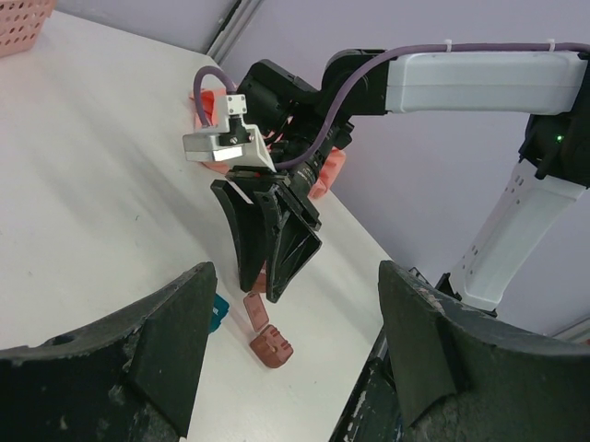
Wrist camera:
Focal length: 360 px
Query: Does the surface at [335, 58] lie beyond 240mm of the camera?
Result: yes
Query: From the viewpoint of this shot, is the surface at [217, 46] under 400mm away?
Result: no
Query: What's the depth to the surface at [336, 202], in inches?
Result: 31.5in
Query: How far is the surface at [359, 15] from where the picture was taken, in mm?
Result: 771mm
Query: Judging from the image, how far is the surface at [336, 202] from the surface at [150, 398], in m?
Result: 0.732m
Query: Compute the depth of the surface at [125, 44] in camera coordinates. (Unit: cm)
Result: 62.5cm
